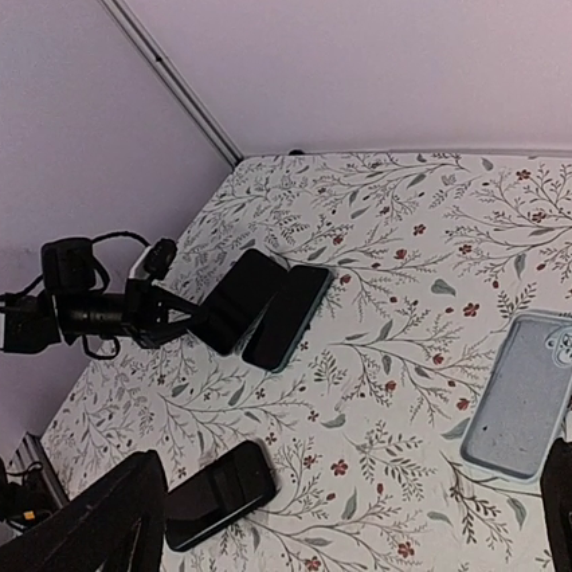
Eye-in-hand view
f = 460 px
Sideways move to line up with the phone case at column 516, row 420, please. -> right 14.0 cm
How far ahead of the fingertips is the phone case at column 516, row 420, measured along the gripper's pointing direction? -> 18.8 cm
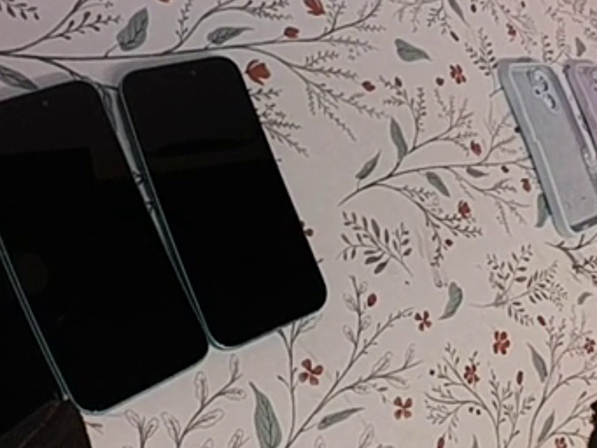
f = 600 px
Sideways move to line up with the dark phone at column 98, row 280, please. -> left 10.3 cm
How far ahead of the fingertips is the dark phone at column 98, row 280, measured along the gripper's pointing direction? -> 13.0 cm
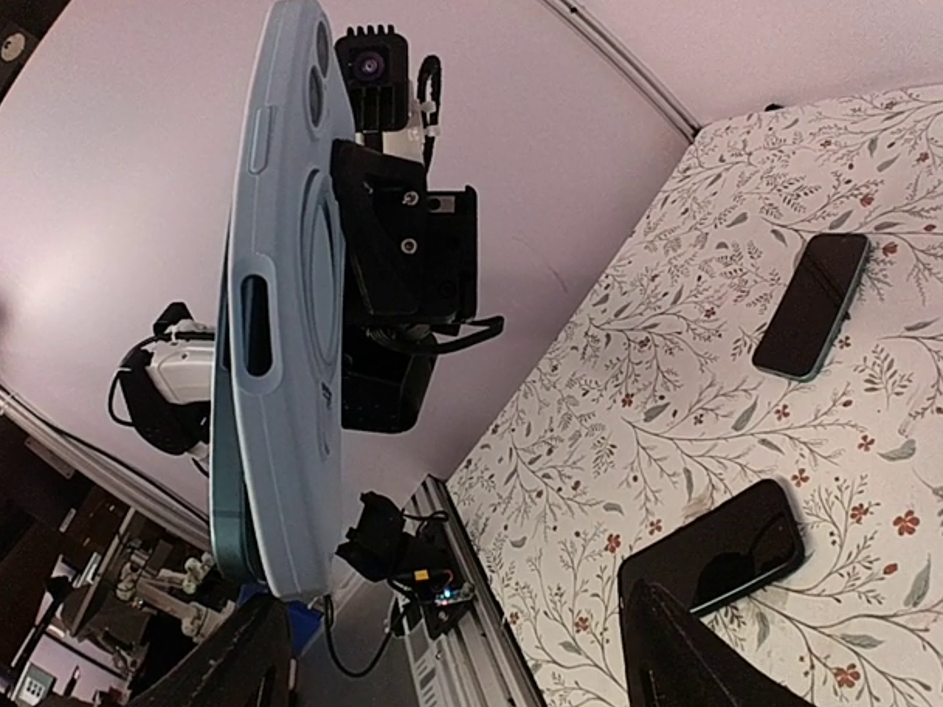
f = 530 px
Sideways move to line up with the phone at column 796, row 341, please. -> right 28.3 cm
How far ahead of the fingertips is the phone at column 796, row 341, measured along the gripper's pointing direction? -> 27.3 cm
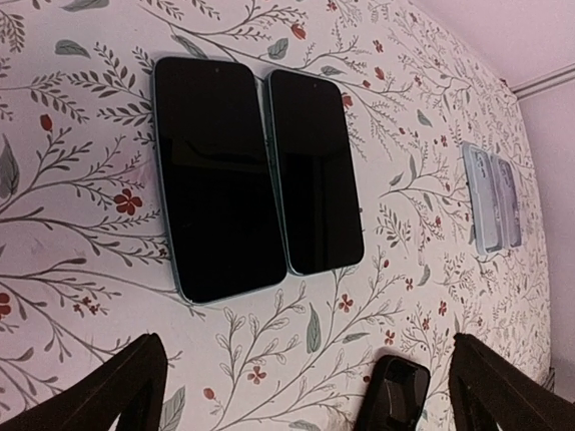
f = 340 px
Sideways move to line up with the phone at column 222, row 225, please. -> left 4.7 cm
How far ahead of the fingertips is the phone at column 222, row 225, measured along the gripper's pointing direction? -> 9.8 cm
